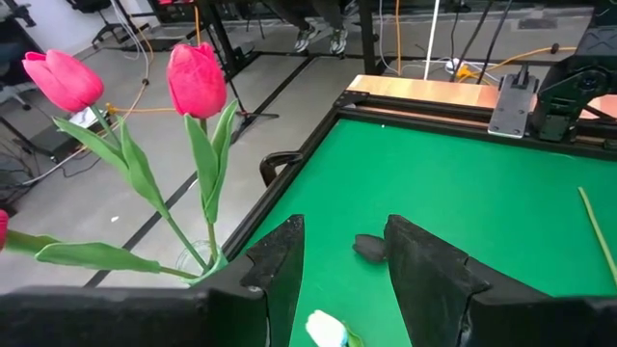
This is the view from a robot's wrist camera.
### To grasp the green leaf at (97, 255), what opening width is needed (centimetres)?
Probably around 1.8 cm.

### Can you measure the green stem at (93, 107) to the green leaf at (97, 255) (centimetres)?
That's roughly 12.5 cm.

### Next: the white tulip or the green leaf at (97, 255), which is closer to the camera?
The green leaf, it seems.

